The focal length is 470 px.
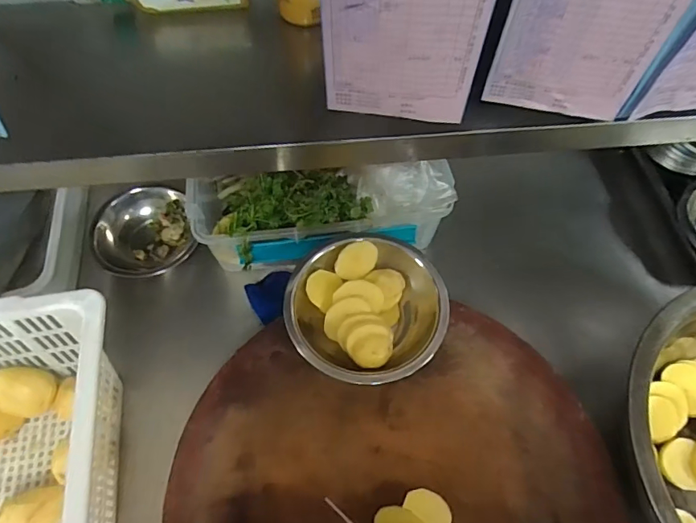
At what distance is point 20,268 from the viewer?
0.672 meters

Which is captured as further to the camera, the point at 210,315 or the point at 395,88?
the point at 210,315

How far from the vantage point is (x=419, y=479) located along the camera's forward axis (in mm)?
516

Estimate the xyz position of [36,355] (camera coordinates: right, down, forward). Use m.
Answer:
(-0.383, 0.115, 0.581)

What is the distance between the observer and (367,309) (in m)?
0.580

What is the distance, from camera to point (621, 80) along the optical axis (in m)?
0.425

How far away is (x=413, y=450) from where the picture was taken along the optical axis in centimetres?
53.3

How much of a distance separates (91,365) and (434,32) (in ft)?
1.492

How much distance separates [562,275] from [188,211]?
0.587 metres

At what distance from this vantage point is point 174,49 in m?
0.600

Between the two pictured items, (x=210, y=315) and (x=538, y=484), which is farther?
(x=210, y=315)

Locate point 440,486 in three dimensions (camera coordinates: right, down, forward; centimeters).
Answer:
(10.1, 24.4, 51.4)

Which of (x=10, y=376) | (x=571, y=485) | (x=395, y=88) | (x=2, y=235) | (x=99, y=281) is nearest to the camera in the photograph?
(x=395, y=88)

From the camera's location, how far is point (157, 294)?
0.761 metres

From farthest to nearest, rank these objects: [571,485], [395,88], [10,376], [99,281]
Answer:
[99,281]
[10,376]
[571,485]
[395,88]

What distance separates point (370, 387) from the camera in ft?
1.820

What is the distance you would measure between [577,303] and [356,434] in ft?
1.454

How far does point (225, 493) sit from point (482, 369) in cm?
32.9

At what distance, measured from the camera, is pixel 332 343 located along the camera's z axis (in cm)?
58.0

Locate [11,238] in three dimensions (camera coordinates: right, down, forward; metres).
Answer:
(-0.459, -0.031, 0.645)

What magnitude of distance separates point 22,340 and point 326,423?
368mm

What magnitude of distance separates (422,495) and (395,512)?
0.037 metres

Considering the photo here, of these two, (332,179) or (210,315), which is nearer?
(332,179)
